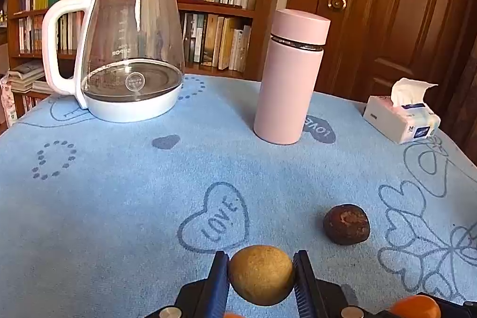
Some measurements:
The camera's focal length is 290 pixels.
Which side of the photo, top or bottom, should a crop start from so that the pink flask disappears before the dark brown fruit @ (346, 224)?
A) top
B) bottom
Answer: A
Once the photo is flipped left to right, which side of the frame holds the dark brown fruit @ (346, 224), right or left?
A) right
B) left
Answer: B
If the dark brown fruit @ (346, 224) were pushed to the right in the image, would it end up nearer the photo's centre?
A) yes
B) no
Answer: B
